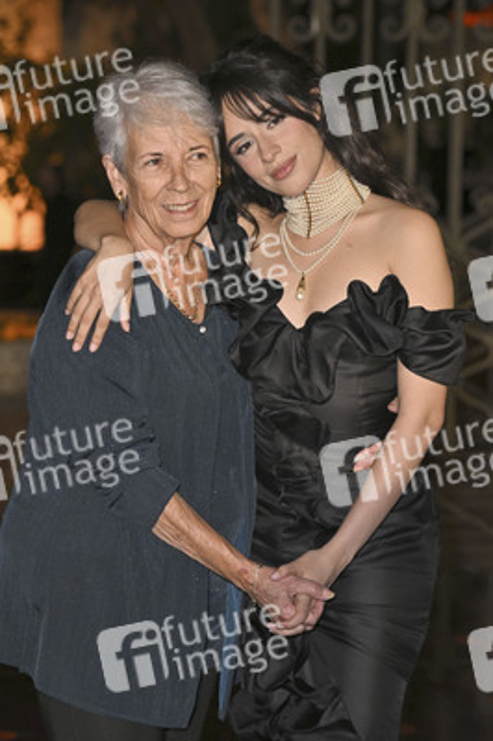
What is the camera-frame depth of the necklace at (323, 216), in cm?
285.0
